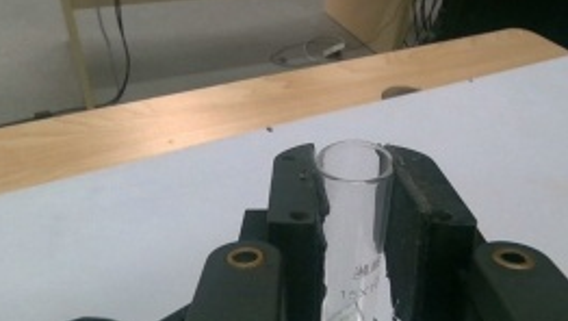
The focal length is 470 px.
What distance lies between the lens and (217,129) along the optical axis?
37.6cm

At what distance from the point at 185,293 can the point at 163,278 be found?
15mm

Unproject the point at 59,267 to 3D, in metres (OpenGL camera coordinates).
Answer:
(-0.113, -0.054, -0.239)

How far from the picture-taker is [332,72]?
1.511 feet

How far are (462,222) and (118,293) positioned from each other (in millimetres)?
195

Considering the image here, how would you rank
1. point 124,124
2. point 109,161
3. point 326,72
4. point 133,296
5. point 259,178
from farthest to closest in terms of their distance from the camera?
point 326,72 → point 124,124 → point 109,161 → point 259,178 → point 133,296

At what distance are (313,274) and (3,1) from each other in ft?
8.807

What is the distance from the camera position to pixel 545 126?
14.51 inches

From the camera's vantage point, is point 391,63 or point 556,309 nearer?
point 556,309

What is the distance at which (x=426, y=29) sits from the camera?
177.1cm

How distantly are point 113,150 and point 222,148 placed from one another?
0.085 metres

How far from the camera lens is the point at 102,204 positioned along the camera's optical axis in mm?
276

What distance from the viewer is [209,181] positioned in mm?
297

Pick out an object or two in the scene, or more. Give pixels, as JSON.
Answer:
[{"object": "clear glass tube", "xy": [352, 246]}]

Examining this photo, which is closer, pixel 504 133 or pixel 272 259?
pixel 272 259

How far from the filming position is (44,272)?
0.237 meters

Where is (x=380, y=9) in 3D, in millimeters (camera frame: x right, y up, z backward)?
(390, 605, -1906)

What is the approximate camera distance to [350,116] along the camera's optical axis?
364 millimetres
